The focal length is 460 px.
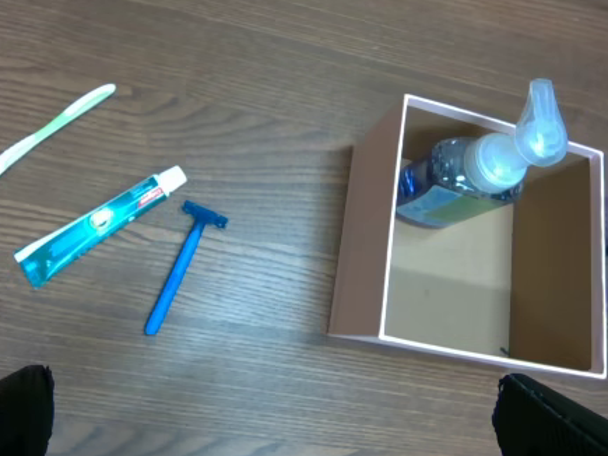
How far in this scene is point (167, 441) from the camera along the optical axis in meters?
0.35

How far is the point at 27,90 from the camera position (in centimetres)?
37.4

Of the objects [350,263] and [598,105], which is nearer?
[350,263]

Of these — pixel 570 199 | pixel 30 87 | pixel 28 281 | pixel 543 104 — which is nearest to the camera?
pixel 543 104

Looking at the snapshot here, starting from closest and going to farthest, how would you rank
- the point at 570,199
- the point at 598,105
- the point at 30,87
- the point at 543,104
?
the point at 543,104 < the point at 30,87 < the point at 570,199 < the point at 598,105

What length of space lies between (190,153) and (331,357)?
0.720 ft

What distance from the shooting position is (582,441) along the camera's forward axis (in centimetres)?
7.2

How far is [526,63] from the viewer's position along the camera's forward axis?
1.752ft

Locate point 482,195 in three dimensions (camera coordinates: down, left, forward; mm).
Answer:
(-25, -134, 349)

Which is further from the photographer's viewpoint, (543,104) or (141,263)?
(141,263)

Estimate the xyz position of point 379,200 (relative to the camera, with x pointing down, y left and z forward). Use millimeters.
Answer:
(-21, -57, 355)

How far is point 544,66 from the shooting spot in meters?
0.54

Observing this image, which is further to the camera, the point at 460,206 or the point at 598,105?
the point at 598,105

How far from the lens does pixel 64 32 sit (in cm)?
39.4

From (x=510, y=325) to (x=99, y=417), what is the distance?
380 millimetres

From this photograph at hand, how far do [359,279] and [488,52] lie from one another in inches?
13.05

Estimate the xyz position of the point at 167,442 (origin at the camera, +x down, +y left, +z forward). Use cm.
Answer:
(16.8, 10.7, 34.6)

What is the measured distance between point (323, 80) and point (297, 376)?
284 millimetres

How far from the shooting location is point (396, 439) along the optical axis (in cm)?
39.8

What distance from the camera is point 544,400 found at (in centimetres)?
8.2

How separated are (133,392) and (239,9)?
368 millimetres

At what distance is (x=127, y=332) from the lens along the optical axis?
1.166 ft

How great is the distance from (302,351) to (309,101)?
0.778ft
